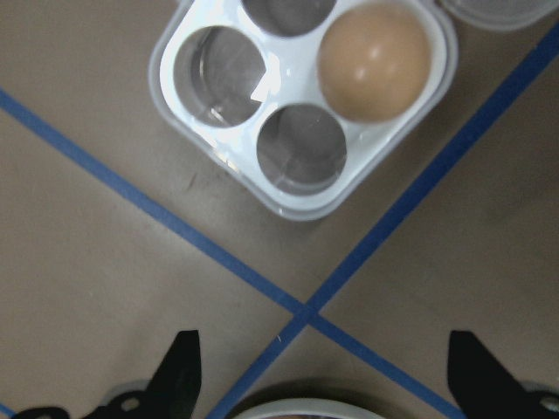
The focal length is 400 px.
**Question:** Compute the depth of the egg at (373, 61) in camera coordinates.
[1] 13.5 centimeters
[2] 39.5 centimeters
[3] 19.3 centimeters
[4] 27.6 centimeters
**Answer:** 1

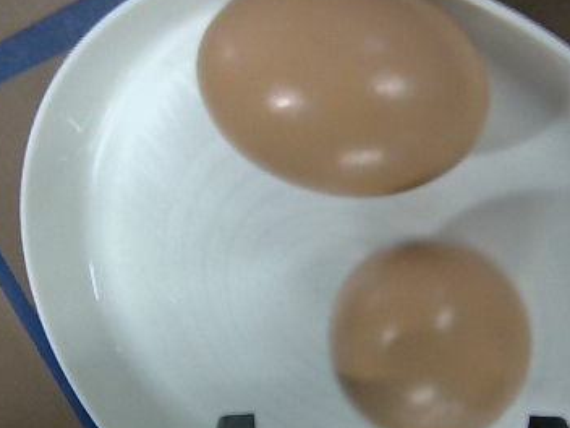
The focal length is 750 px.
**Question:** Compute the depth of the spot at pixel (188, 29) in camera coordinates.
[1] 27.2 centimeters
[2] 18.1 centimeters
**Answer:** 2

